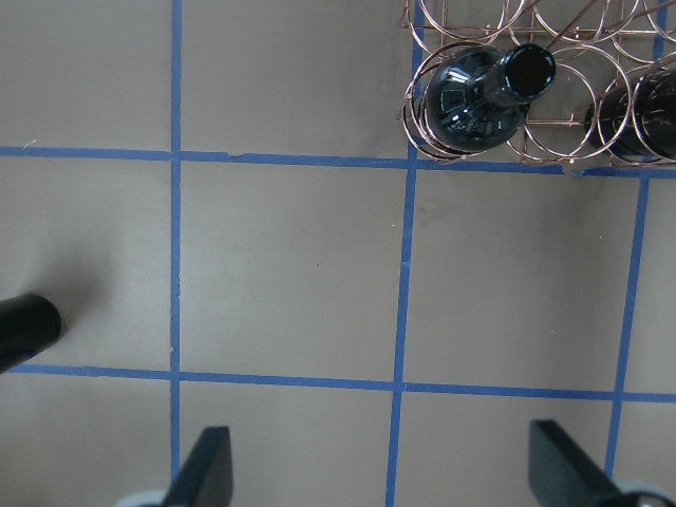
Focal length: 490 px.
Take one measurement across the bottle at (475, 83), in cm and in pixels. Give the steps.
True size ≈ 6.7 cm
Endpoints: (444, 61), (524, 119)
Size in the image = √((524 − 444)² + (119 − 61)²) = 99 px
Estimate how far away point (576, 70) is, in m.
0.484
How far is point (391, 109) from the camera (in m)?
0.495
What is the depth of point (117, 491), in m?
0.560
